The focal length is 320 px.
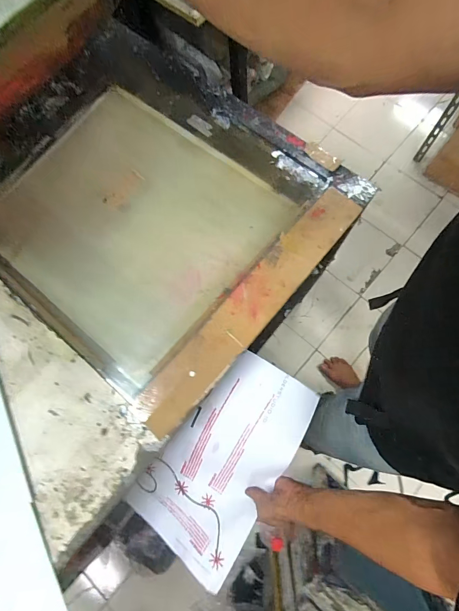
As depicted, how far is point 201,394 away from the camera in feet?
1.739

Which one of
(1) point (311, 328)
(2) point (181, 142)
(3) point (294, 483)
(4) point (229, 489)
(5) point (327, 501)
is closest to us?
(5) point (327, 501)

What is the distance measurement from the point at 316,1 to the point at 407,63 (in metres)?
0.100

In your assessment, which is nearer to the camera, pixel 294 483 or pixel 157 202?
pixel 294 483

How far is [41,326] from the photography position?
0.566 m

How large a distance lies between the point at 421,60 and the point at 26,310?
2.096 ft

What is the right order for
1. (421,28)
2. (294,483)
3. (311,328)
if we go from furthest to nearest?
(311,328), (294,483), (421,28)

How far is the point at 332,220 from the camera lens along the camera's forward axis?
1.890ft

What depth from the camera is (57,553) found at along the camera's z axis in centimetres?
48.3

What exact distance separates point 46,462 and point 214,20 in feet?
2.051

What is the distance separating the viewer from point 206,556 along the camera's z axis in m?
0.573

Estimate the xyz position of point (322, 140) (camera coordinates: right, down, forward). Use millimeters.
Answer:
(425, -750, 1479)

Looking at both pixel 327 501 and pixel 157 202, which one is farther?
pixel 157 202

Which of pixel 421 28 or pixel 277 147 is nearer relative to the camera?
pixel 421 28

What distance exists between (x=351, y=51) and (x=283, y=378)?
1.630 feet

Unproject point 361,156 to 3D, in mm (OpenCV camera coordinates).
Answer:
(627, -706, 1534)

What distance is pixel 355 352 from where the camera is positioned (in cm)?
127.7

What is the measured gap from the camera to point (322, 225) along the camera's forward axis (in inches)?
22.71

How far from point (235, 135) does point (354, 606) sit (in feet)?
3.232

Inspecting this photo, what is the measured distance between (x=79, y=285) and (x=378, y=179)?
137.7 cm

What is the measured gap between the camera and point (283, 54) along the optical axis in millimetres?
302

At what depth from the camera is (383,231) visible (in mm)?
1394

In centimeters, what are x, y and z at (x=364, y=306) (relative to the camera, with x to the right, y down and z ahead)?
(55.7, 0.7, 132.4)
